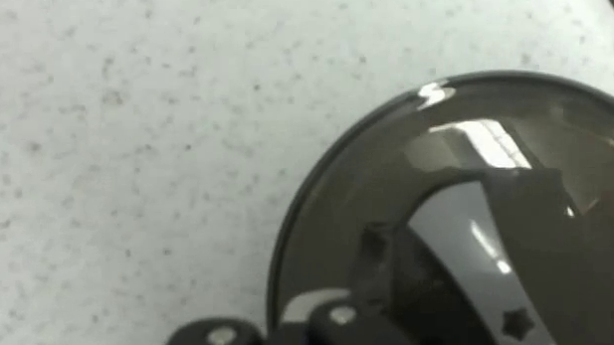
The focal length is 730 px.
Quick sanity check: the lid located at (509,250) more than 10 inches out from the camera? no
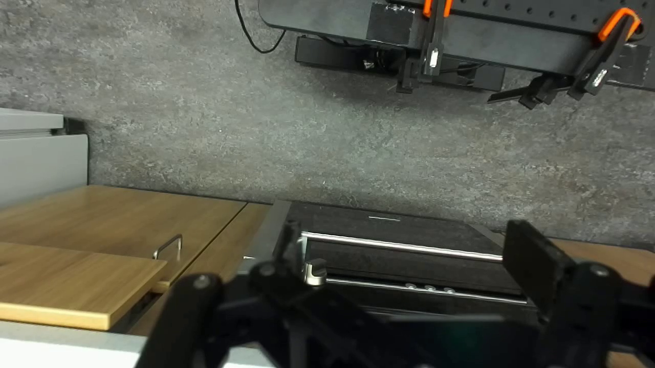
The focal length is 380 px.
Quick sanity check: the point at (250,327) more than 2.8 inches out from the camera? yes
